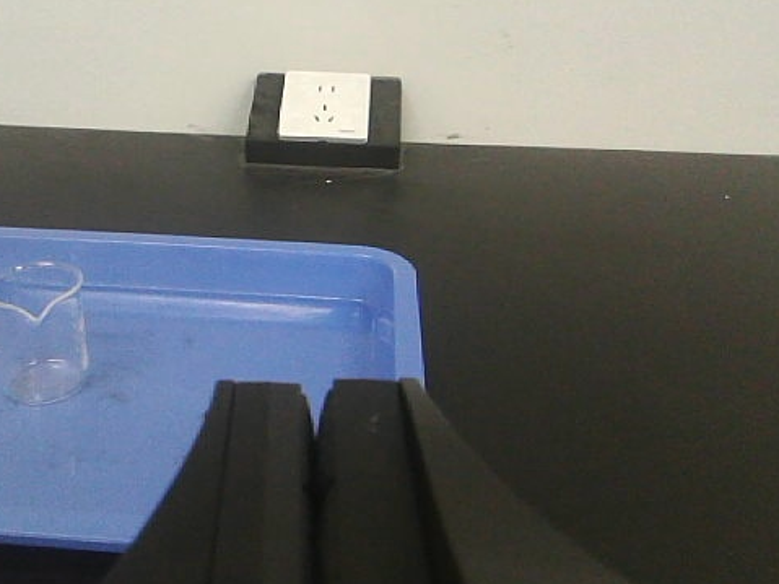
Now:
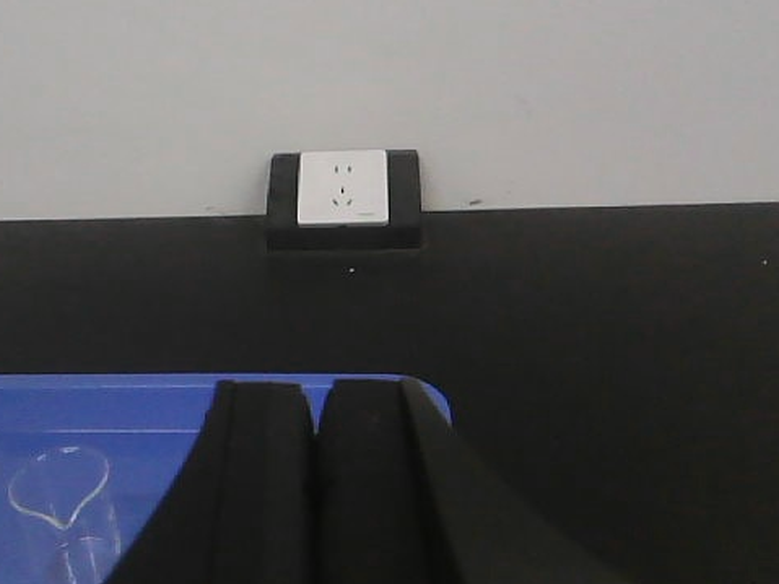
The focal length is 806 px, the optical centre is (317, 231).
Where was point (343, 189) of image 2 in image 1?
[326, 107]
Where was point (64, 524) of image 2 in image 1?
[35, 317]
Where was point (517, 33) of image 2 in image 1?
out of view
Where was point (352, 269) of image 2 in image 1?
[329, 180]
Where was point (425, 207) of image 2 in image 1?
[404, 136]
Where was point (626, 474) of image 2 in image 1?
[583, 343]
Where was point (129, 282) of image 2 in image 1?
[107, 177]
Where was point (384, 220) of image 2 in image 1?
[364, 138]
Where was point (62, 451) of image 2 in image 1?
[37, 264]
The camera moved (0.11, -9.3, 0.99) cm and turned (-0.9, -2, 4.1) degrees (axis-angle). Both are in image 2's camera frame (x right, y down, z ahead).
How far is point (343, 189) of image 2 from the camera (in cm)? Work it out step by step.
Match in image 1: (326, 107)
Lens distortion: small
Without the rotation = (326, 107) rotated by (0.9, 2, -4.1) degrees = (345, 93)
Disparity in y = 93 - 189 = -96 px
Pixels from centre = 93 - 231 = -138 px
Depth = (focal length · move down - pixels from centre · move ahead) / disparity = (806 · (-9.3) - (-138) · 0.99) / (-96) = (-7495.8 - (-136.62)) / (-96) = -7359.18 / (-96) = 76.7 cm
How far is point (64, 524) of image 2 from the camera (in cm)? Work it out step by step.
Match in image 1: (35, 317)
Lens distortion: small
Without the rotation = (35, 317) rotated by (0.9, 2, -4.1) degrees = (73, 322)
Disparity in y = 322 - 524 = -202 px
Pixels from centre = 322 - 231 = 91 px
Depth = (focal length · move down - pixels from centre · move ahead) / disparity = (806 · (-9.3) - 91 · 0.99) / (-202) = (-7495.8 - 90.09) / (-202) = -7585.89 / (-202) = 37.6 cm
